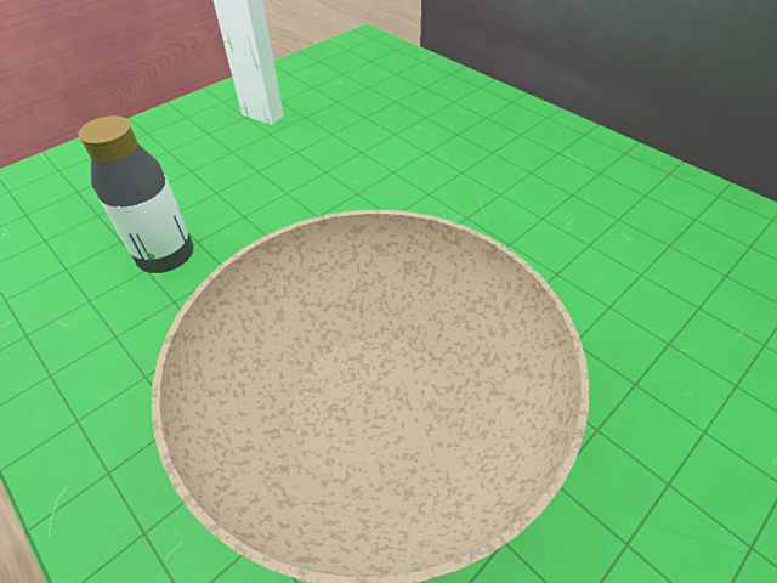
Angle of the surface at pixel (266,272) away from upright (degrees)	31°
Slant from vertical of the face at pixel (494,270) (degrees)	25°
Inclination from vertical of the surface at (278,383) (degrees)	60°
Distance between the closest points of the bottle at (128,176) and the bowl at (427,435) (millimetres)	83 millimeters
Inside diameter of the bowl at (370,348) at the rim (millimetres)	206 millimeters
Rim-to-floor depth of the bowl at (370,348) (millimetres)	58 millimeters
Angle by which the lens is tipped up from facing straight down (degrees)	41°
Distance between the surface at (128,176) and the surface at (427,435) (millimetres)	243 millimeters
